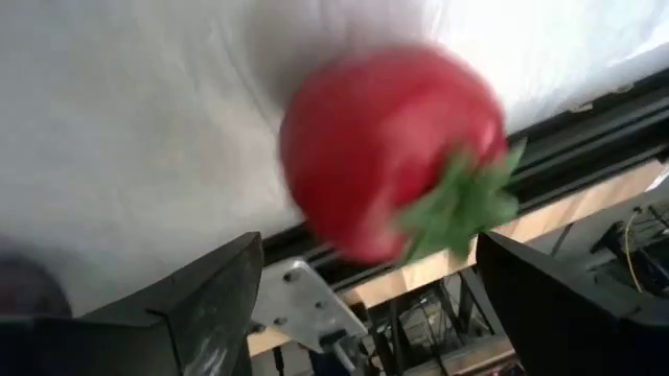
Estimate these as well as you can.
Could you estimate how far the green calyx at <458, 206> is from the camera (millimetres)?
103 mm

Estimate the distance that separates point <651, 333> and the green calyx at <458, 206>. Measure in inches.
2.1 in

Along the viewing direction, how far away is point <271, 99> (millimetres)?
125 mm

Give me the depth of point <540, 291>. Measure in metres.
0.077 m

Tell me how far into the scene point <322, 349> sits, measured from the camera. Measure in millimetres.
275 mm

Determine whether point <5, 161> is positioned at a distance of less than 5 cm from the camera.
no

